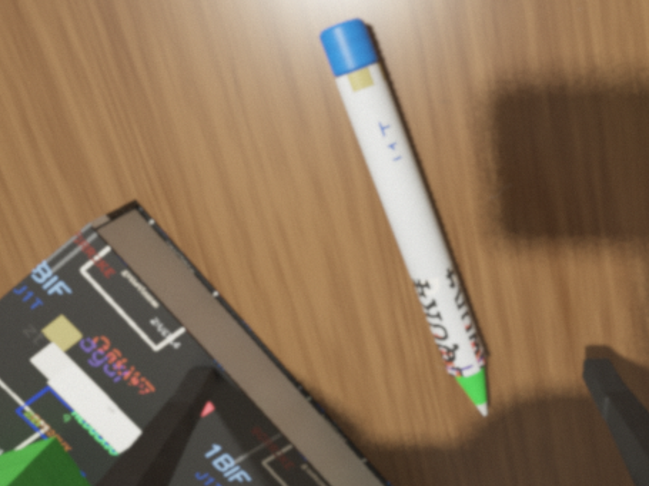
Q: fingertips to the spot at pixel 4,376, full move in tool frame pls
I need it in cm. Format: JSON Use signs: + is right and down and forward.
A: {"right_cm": -12.1, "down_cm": 0.7, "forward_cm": 0.7}
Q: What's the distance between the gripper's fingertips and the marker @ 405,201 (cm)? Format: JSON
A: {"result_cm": 5.1}
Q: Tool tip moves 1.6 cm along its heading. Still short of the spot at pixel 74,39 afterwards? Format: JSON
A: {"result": true}
